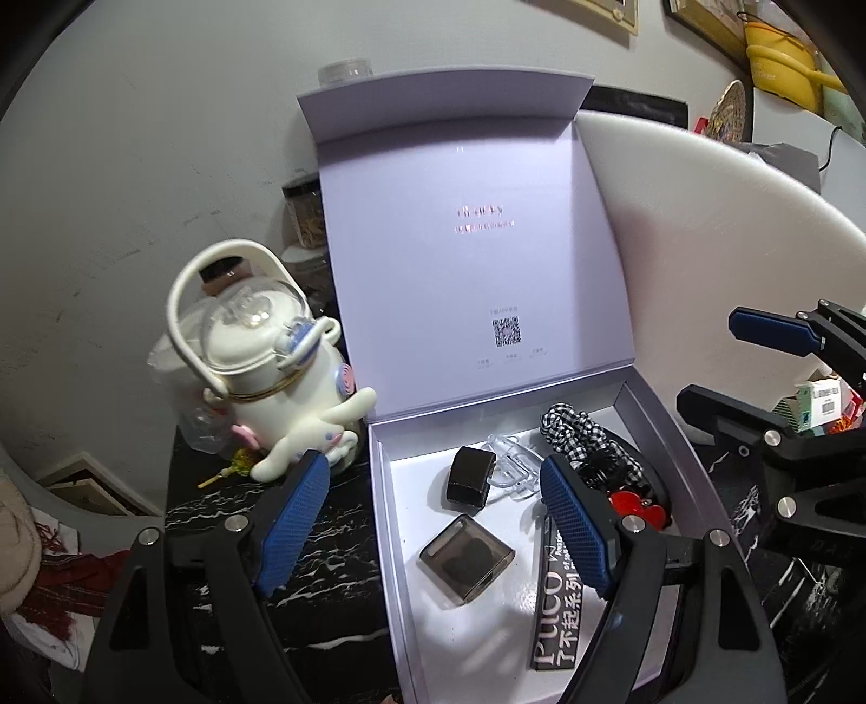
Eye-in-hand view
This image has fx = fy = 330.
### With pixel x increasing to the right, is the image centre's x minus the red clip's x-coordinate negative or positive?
negative

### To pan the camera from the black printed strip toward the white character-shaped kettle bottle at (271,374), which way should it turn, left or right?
left

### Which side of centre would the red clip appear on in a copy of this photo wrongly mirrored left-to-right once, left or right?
left

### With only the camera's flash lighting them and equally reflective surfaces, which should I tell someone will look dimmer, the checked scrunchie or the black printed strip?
the checked scrunchie

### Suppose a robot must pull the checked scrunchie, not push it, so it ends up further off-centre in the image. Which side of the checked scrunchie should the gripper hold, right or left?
right

